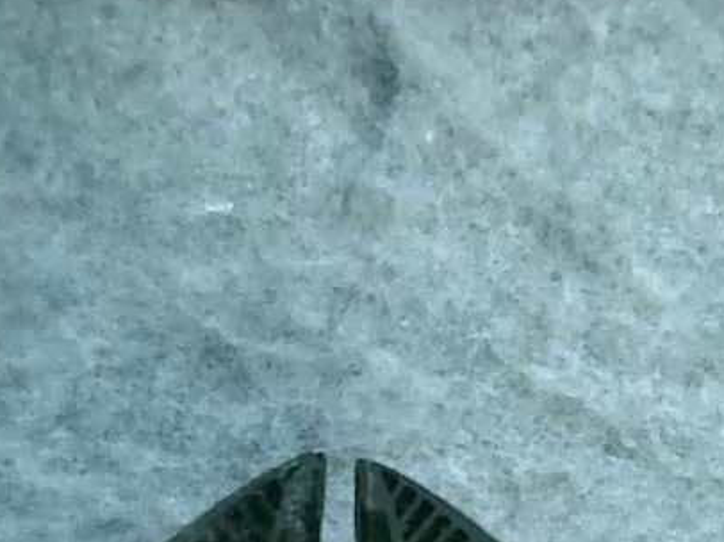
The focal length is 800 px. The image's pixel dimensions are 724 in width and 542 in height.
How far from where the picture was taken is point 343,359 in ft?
0.44

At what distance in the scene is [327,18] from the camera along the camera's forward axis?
0.14m

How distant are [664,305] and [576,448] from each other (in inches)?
1.15

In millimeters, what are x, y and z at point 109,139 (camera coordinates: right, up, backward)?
(-42, 22, -138)

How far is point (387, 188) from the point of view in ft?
0.46

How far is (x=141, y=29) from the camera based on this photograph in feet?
0.47

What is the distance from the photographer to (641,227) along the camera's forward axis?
139 millimetres

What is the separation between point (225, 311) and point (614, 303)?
0.07 meters

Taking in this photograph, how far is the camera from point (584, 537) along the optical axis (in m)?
0.13

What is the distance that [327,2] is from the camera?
5.70 inches

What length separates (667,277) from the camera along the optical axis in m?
0.14

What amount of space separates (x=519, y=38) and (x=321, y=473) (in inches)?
3.27

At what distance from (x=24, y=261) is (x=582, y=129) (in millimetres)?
96

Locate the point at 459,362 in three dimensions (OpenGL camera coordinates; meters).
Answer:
(0.016, -0.015, -0.134)

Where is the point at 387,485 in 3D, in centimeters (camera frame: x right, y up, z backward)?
(0.4, -3.1, -11.5)

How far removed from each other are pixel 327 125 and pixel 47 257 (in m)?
0.05

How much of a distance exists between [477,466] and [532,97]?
6.5 cm

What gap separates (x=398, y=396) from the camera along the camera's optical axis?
132 mm
